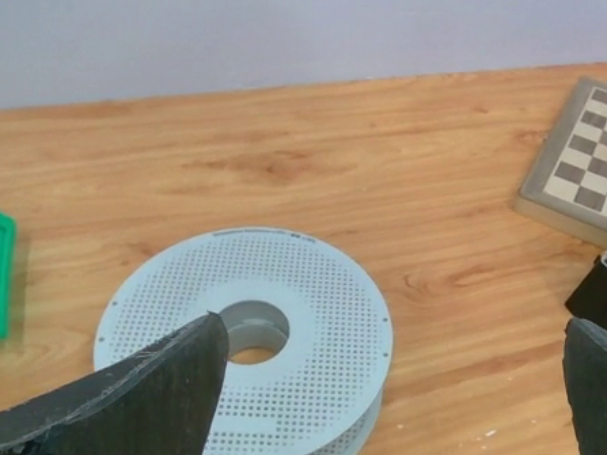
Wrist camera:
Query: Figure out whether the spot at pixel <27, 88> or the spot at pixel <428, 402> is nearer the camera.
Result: spot at pixel <428, 402>
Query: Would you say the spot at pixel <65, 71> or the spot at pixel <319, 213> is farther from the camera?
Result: spot at pixel <65, 71>
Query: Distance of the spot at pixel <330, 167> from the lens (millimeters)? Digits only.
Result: 640
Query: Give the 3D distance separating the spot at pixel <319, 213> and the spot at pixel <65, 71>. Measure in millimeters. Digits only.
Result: 323
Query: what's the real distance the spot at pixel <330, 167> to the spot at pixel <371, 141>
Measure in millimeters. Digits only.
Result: 67
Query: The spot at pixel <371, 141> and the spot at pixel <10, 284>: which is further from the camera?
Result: spot at pixel <371, 141>
